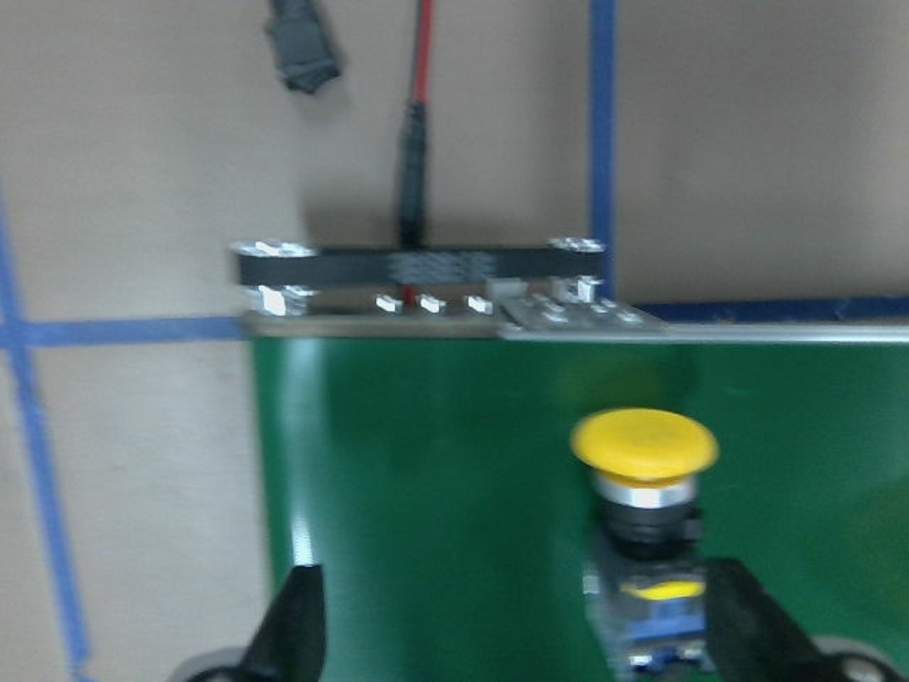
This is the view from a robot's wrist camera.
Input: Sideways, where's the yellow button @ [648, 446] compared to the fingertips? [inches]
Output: 1.8 in right
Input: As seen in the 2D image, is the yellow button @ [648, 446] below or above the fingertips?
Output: above
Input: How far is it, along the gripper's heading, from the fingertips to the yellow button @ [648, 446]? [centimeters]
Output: 4.8 cm
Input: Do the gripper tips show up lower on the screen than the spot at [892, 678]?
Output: no
